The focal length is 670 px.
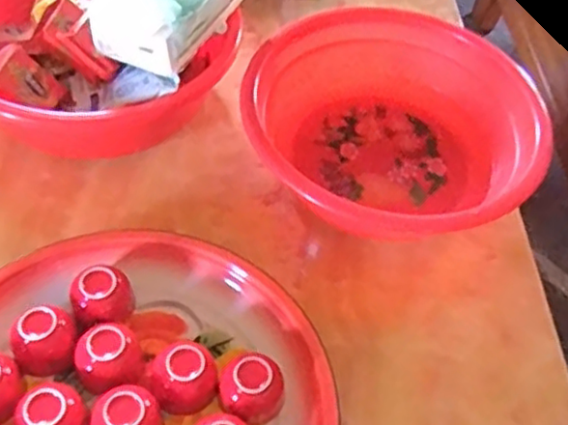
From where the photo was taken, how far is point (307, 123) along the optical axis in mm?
755

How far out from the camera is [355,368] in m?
0.593

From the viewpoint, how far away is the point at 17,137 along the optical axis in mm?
703

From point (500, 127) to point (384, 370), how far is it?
308 mm

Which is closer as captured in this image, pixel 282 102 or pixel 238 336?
pixel 238 336

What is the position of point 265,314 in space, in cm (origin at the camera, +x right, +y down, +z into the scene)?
(-1.7, 9.1, 59.8)

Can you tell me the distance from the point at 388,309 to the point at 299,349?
4.17 inches

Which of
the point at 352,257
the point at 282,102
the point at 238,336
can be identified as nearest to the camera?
the point at 238,336

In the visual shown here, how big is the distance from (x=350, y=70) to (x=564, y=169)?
32.25 inches

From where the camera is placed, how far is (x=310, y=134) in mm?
758

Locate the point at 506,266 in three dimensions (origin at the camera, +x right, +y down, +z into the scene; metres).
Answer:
(0.227, 0.055, 0.683)

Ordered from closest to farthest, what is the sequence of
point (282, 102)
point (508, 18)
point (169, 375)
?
point (169, 375), point (282, 102), point (508, 18)

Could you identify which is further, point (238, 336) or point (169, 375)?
point (238, 336)

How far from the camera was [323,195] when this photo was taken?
2.013ft

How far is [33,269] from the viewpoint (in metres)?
0.592

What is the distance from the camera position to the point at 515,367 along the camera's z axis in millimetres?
609

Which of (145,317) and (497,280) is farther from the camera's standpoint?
(497,280)

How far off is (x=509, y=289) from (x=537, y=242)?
81.1cm

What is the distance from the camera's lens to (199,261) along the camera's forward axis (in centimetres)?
62.0

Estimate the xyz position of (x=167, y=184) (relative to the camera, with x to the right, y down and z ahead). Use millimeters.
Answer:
(-122, -29, 701)

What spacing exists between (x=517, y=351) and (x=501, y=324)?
0.095ft

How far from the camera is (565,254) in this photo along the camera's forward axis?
1390mm

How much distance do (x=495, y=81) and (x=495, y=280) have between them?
224 mm
